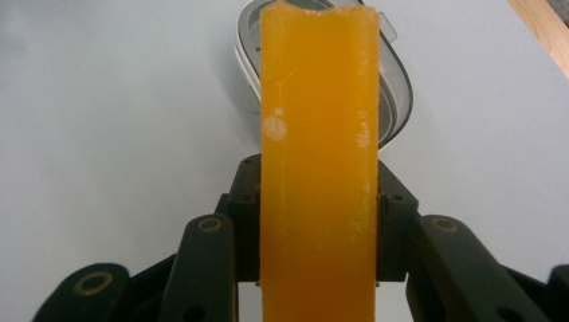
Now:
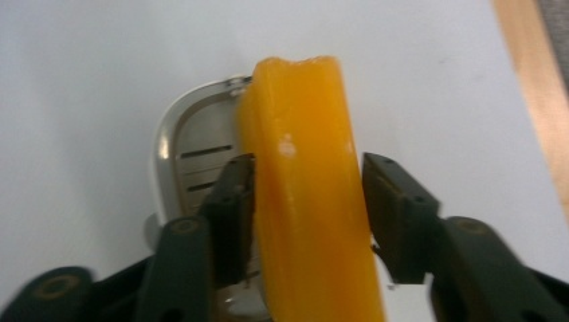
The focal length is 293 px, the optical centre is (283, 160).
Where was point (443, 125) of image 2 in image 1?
[436, 21]
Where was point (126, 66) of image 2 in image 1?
[191, 24]
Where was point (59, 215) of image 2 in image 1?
[164, 135]
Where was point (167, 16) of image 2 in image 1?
out of view
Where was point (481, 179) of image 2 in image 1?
[479, 54]
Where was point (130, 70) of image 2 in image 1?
[194, 26]
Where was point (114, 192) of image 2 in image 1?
[200, 112]
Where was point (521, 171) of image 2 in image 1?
[510, 42]
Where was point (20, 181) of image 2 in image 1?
[133, 116]
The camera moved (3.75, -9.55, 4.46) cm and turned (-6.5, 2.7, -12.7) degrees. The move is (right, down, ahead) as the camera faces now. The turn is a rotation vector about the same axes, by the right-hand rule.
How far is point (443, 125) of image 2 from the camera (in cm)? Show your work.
Match in image 1: (436, 21)
Lens distortion: small
With the camera's turn undone = (436, 21) rotated by (6.5, -2.7, 12.7) degrees = (458, 20)
Shift in y = 20 - 125 = -105 px
Pixels from centre = 20 - 160 = -140 px
Depth = (focal length · move down - pixels from centre · move ahead) / shift = (293 · (-9.55) - (-140) · 4.46) / (-105) = (-2798.15 - (-624.4)) / (-105) = -2173.75 / (-105) = 20.7 cm
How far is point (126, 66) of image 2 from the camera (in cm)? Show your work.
Match in image 1: (191, 24)
Lens distortion: small
With the camera's turn undone = (191, 24) rotated by (6.5, -2.7, 12.7) degrees = (208, -41)
Shift in y = -41 - 66 = -107 px
Pixels from centre = -41 - 160 = -201 px
Depth = (focal length · move down - pixels from centre · move ahead) / shift = (293 · (-9.55) - (-201) · 4.46) / (-107) = (-2798.15 - (-896.46)) / (-107) = -1901.69 / (-107) = 17.8 cm
